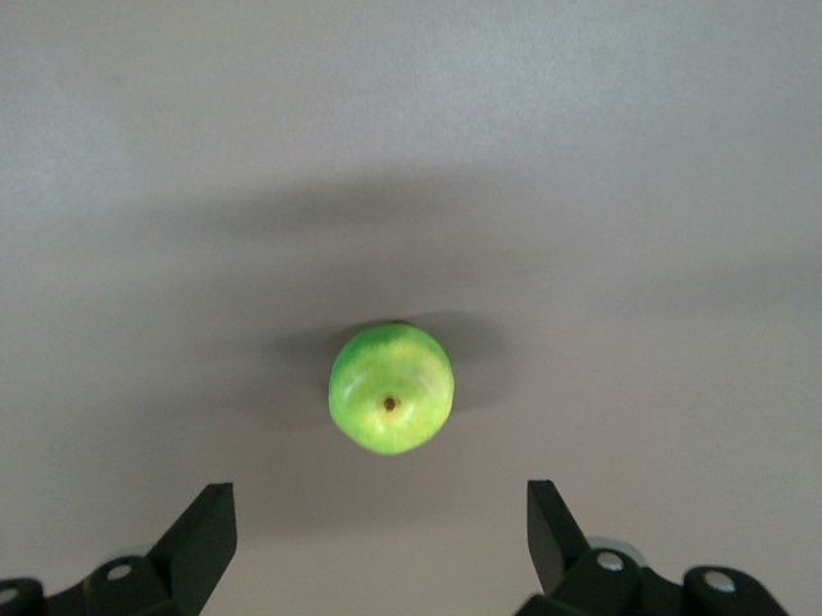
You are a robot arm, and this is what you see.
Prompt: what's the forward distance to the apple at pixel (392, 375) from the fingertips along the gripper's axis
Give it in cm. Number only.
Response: 13.5

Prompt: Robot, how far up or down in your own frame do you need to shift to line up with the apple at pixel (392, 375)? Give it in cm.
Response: up 0.5

